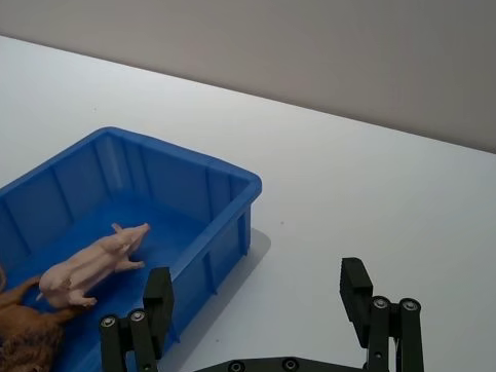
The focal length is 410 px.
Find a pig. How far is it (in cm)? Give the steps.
Location: (65, 284)
Endpoints: (49, 302), (146, 234)
Apparent span = √((146 - 49)² + (302 - 234)²) = 118 px
True span ≈ 8.7 cm
Depth = focal length · true span / apparent span = 410 · 8.7 / 118 = 30.2 cm
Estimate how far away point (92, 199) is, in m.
0.39
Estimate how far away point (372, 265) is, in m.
0.34
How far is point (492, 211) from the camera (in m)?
0.38
